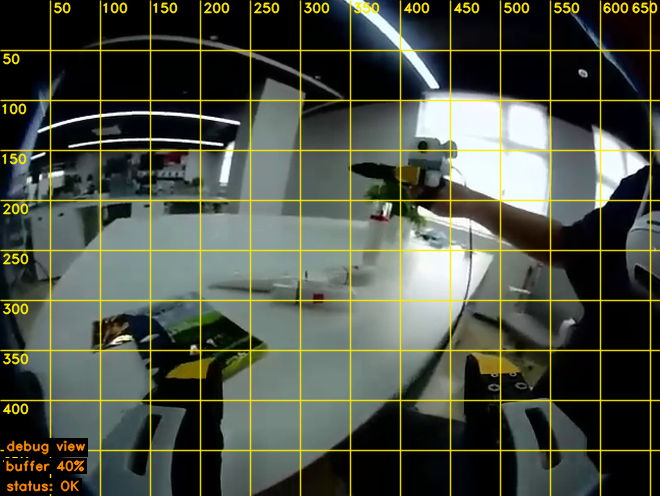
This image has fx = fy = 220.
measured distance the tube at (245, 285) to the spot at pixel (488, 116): 2.920 m
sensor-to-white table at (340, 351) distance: 0.225 m
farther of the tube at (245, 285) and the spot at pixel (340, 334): the tube at (245, 285)
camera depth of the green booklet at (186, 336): 0.179 m
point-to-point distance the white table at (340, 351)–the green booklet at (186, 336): 0.171 m
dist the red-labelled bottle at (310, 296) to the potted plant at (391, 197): 0.940 m
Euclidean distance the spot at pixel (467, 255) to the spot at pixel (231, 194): 3.032 m
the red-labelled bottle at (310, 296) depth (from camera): 0.304 m
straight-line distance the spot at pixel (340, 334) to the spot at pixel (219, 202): 2.841 m
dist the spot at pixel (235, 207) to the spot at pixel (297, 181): 1.452 m
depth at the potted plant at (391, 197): 1.100 m
